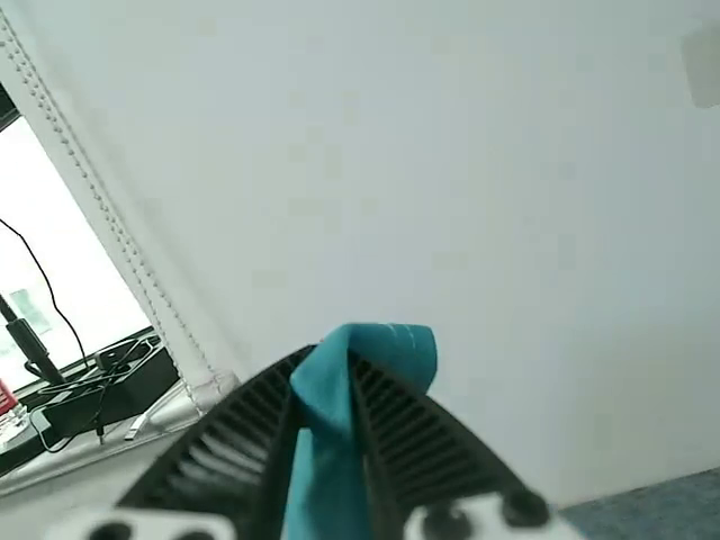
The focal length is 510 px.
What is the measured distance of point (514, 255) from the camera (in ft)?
1.601

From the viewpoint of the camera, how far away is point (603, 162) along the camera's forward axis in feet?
1.468

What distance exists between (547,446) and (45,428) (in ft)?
2.044

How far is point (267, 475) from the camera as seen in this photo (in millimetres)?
88

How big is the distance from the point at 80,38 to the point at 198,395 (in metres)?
0.379

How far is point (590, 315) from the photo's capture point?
1.637 feet

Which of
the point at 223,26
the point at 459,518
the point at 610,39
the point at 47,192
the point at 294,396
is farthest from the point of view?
the point at 47,192

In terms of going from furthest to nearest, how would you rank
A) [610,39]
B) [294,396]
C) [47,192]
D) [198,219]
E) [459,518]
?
[47,192] > [198,219] > [610,39] > [294,396] > [459,518]

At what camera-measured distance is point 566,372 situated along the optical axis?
0.524 metres

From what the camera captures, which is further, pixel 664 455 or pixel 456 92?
pixel 664 455

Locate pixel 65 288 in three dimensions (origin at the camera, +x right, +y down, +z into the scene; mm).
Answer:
(-414, 25, 725)

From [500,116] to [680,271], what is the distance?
0.223 metres

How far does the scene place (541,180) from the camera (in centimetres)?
46.0

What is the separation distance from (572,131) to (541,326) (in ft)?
0.622

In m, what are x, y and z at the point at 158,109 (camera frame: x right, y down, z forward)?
(-0.190, -0.154, 0.485)

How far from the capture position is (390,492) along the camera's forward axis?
84mm

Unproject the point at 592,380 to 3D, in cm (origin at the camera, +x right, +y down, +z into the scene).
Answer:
(24.1, 11.3, 52.4)

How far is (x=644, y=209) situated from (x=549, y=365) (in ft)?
0.575

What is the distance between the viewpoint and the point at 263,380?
113 millimetres

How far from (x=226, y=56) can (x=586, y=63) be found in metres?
0.310

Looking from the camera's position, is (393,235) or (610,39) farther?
(393,235)

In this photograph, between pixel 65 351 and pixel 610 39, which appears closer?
pixel 610 39

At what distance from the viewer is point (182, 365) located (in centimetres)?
56.5
